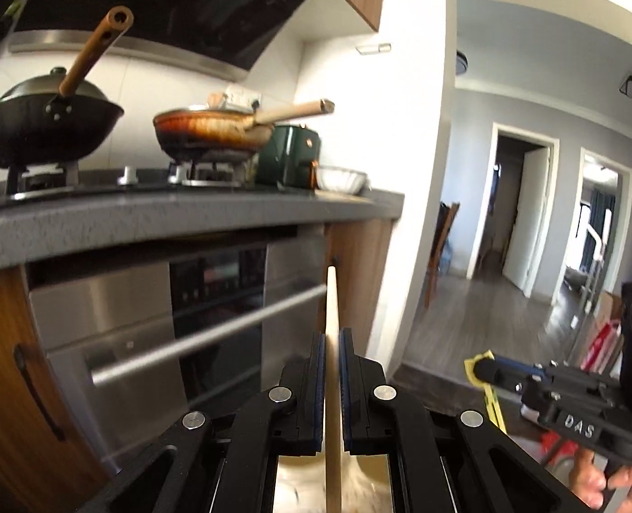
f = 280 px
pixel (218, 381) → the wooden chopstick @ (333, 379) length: 433 mm
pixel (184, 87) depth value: 740 mm
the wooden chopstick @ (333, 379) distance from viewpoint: 107 mm
